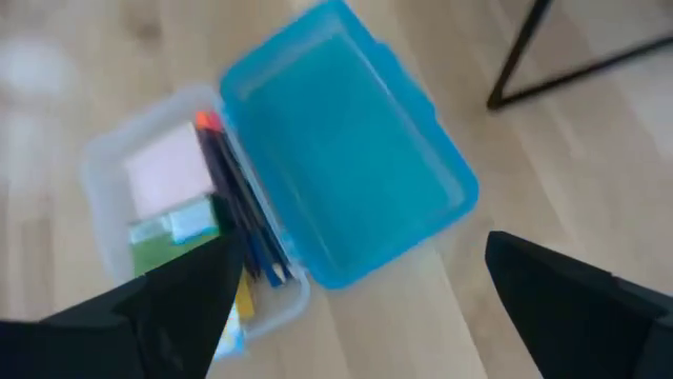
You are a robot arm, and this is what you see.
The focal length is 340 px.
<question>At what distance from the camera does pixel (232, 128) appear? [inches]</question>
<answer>11.6 inches</answer>
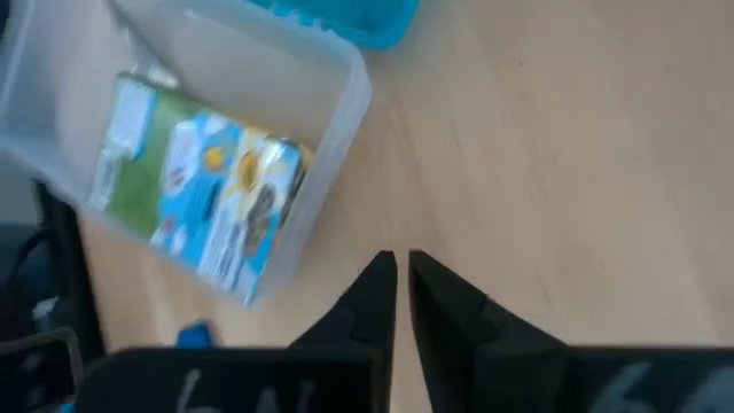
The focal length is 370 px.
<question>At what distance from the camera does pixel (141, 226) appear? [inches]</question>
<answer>7.1 inches</answer>
